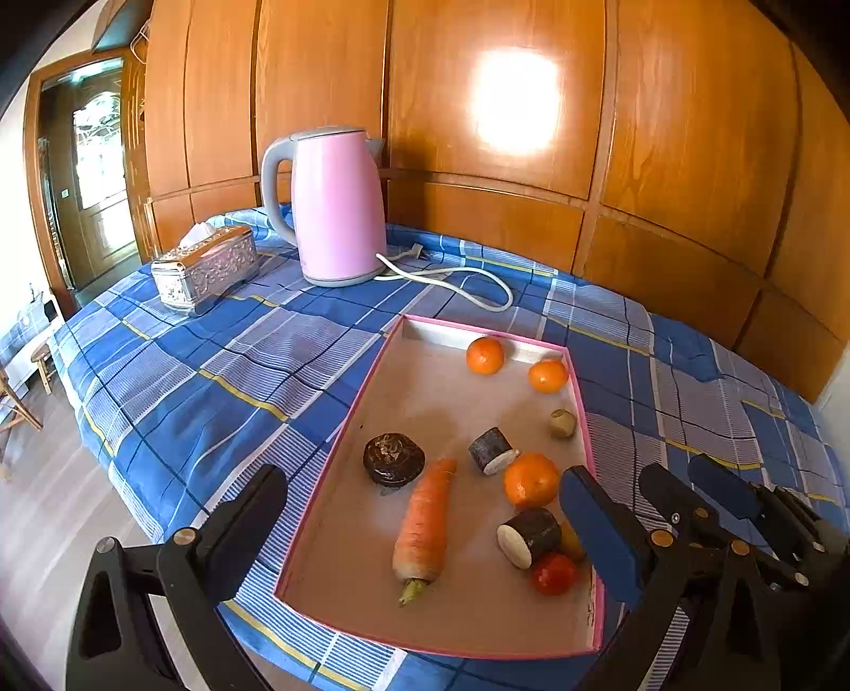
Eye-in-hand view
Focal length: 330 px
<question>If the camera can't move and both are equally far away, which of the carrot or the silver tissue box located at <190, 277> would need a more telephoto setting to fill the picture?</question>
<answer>the carrot</answer>
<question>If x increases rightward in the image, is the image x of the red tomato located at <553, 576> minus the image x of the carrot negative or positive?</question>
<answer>positive</answer>
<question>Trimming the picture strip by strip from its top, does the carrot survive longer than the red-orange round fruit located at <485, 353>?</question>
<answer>yes</answer>
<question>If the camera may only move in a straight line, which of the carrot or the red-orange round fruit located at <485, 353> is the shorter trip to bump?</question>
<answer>the carrot</answer>
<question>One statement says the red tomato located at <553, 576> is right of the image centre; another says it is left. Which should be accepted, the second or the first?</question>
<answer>the first</answer>
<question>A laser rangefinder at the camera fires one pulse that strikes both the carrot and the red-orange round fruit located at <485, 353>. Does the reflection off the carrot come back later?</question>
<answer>no</answer>
